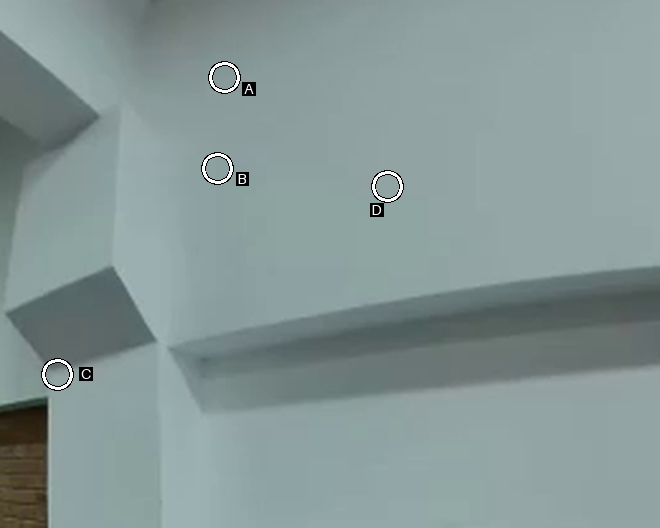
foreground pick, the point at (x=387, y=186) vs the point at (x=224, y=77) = point at (x=387, y=186)
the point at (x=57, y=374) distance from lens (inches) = 38.1
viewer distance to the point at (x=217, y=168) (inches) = 46.4
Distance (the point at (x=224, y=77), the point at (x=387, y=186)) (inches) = 29.7
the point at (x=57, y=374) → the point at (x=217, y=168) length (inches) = 32.6
